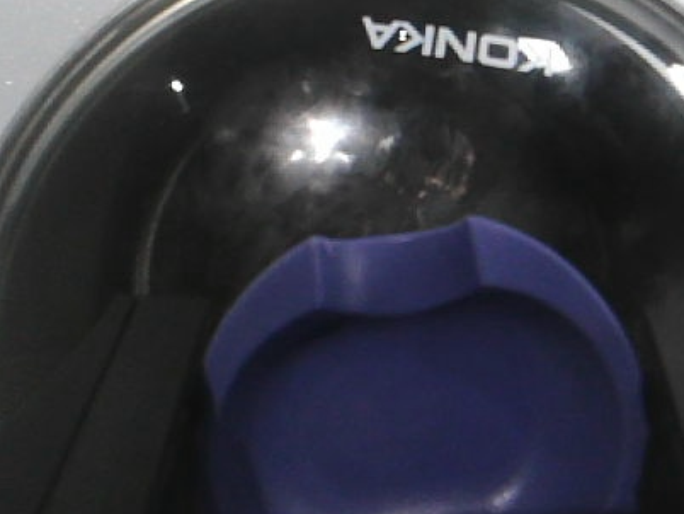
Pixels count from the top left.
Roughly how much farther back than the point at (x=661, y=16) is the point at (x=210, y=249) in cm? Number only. 4.5
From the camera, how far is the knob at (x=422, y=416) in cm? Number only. 9.8
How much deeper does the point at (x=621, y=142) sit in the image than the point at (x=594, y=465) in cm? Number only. 9.3
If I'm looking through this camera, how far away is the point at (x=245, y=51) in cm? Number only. 18.7
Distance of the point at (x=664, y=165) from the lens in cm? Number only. 18.4
